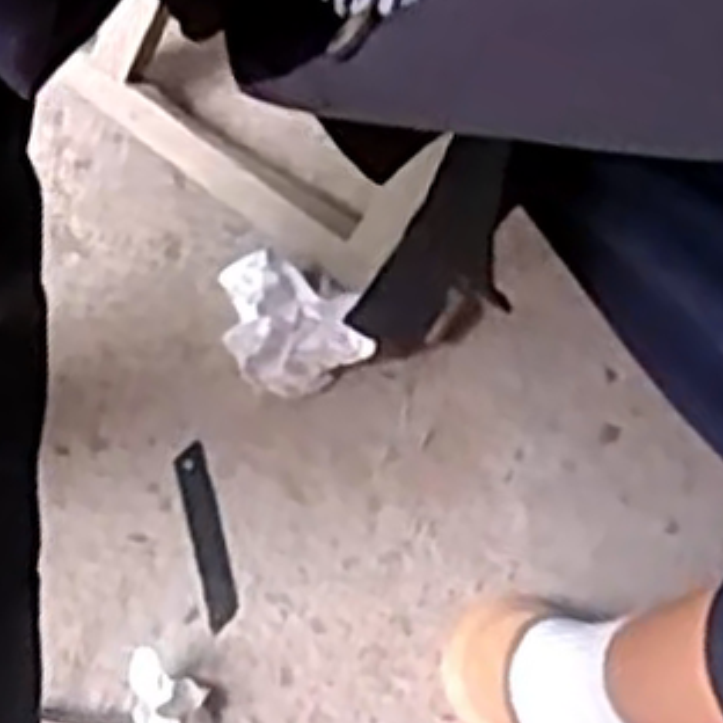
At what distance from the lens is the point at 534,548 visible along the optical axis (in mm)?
811

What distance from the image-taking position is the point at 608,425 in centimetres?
83.5

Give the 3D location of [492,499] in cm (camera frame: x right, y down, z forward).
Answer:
(6.8, 7.2, 81.9)

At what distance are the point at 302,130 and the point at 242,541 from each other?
0.730 feet

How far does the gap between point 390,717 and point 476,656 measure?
6.6 cm

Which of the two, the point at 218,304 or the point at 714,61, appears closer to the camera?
the point at 714,61

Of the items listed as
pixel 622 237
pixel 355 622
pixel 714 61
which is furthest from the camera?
pixel 355 622

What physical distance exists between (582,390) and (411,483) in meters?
0.104

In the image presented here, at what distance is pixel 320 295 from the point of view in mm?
834

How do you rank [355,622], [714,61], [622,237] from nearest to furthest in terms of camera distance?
[714,61], [622,237], [355,622]

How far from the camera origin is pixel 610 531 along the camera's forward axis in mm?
817

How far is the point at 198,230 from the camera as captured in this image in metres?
0.844

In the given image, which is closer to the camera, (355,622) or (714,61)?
(714,61)

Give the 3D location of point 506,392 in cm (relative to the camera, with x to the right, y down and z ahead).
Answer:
(7.6, 1.7, 83.6)

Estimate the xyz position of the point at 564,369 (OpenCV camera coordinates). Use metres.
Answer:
(0.107, 0.005, 0.842)

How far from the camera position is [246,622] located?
79.1cm

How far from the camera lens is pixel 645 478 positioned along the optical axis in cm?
82.8

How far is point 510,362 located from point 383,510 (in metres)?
0.106

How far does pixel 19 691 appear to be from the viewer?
1.257 feet

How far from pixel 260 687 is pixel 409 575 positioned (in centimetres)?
9.5

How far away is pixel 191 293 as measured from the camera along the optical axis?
836 millimetres

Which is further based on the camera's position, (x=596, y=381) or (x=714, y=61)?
(x=596, y=381)

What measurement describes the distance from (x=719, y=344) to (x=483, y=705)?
0.321 m
